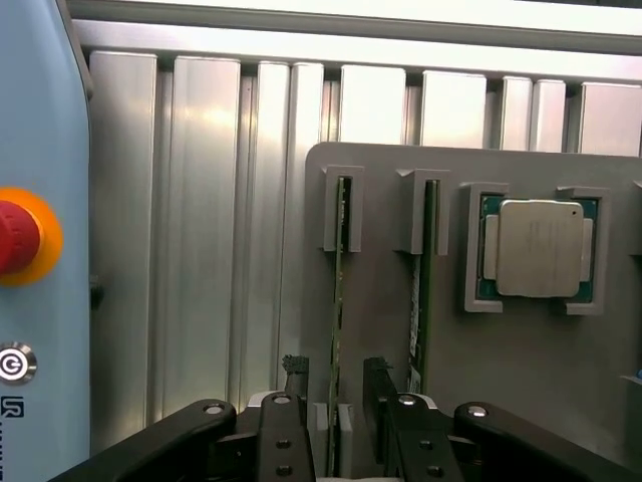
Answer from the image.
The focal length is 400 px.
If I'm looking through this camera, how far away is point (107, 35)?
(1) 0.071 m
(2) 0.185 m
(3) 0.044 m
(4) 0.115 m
(2) 0.185 m
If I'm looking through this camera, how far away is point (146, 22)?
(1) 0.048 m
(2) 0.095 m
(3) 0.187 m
(3) 0.187 m
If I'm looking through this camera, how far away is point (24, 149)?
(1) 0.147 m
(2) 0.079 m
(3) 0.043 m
(1) 0.147 m
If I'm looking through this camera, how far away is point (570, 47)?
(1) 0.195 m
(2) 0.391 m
(1) 0.195 m
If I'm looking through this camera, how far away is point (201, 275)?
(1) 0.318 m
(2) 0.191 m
(2) 0.191 m
